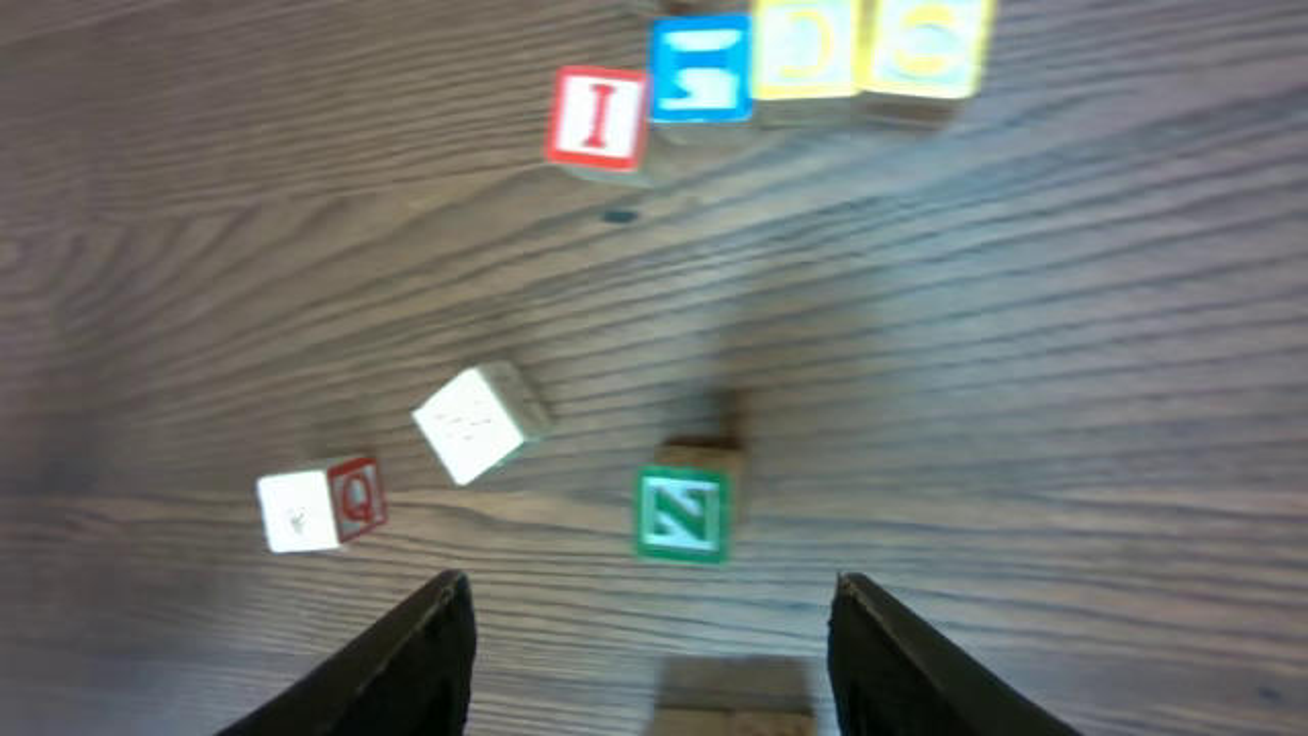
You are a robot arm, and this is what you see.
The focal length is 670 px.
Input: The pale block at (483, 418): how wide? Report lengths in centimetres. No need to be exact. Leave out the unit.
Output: 4
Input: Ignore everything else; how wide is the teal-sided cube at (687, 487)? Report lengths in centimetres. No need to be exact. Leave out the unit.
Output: 3
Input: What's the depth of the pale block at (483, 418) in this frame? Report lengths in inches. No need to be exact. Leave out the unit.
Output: 9
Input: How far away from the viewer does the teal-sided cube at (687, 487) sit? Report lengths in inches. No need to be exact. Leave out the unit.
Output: 8
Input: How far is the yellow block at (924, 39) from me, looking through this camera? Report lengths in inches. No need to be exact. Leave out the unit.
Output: 7
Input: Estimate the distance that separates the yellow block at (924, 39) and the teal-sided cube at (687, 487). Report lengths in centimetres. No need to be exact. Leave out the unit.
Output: 14
